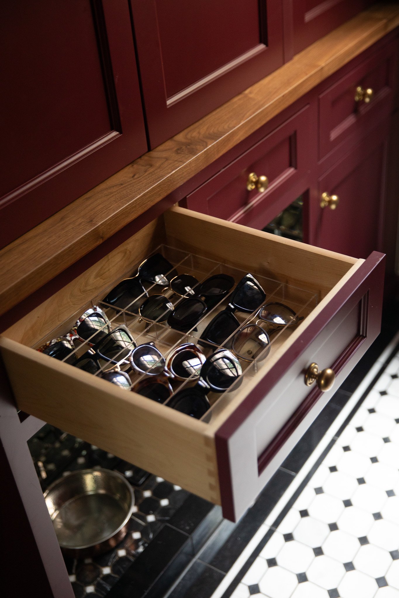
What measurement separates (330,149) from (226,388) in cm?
98

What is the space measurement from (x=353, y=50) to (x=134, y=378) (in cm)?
110

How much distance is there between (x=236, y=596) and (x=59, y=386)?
102cm

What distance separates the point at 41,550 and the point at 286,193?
0.99 metres

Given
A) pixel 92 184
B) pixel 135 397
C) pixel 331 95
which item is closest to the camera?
pixel 135 397

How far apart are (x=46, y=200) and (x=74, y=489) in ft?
3.67

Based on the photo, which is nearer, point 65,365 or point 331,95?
point 65,365

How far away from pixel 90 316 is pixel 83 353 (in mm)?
66

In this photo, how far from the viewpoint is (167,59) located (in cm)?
125

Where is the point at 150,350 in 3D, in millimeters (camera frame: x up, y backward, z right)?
(-84, -1035, -80)

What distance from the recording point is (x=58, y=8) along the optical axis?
1.01 m

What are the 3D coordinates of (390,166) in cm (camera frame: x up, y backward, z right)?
(44, -209, 64)

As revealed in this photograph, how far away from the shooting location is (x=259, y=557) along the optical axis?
1725mm

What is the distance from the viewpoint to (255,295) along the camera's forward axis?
3.68 ft

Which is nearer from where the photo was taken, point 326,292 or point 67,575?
point 326,292

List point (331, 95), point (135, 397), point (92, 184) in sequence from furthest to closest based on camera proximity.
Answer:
point (331, 95) > point (92, 184) > point (135, 397)

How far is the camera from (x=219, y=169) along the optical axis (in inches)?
53.0

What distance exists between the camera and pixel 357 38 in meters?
1.66

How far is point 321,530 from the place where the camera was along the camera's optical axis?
176 cm

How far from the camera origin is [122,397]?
0.84 meters

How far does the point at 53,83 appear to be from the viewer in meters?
1.04

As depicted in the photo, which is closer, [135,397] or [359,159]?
[135,397]

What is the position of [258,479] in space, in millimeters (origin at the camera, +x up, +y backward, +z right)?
(-252, -879, 83)
